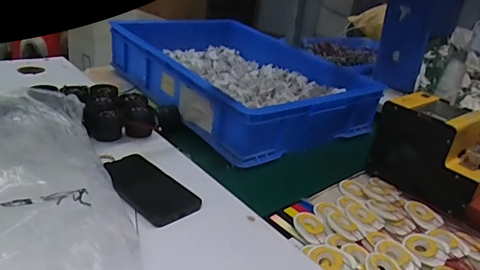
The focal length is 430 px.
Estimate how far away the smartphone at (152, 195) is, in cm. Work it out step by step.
Edges: (106, 162), (184, 217)
True size across the line of sight: about 13.4 cm
Size in the image = sqrt((184 - 106)^2 + (217 - 162)^2) = 95 px
Depth = focal length * true size / size in the image = 430 * 13.4 / 95 = 60.7 cm
